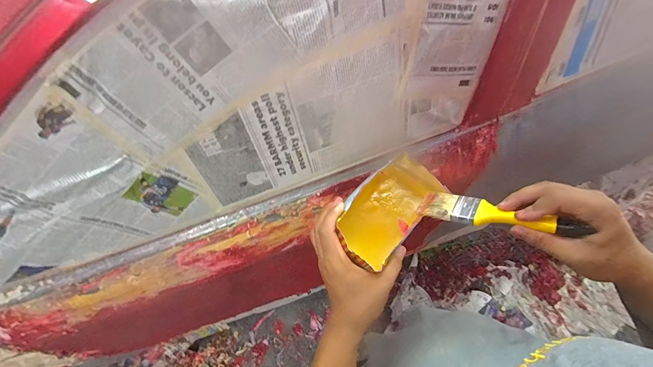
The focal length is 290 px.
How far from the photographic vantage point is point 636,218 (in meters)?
1.62

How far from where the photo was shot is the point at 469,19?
45.0cm

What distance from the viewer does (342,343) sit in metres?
0.35

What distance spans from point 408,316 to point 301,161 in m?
1.12

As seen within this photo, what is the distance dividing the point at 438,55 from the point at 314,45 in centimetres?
21.0

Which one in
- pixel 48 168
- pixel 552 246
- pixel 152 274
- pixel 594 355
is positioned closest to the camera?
pixel 594 355

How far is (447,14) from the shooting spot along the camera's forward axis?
435 millimetres

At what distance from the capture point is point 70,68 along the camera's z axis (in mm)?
340

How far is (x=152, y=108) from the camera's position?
1.284 feet

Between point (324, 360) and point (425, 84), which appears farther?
point (425, 84)

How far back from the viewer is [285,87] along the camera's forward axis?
431mm

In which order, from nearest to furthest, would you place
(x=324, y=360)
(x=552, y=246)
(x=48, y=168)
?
(x=552, y=246) < (x=324, y=360) < (x=48, y=168)

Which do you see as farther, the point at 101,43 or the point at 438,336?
the point at 438,336

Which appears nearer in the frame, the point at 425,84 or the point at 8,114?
the point at 8,114

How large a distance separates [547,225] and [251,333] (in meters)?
1.30

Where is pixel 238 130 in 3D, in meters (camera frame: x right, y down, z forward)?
(-0.136, -0.082, 0.452)

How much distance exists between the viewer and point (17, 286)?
0.53 m

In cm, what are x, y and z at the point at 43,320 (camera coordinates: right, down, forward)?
(-55.9, 27.1, 57.6)

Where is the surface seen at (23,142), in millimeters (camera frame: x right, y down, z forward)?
(-384, -53, 370)

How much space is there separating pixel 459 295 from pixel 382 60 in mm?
1297

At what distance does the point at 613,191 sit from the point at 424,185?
4.526 ft

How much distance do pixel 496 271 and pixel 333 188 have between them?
1.27 metres

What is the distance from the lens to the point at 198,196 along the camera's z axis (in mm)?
506
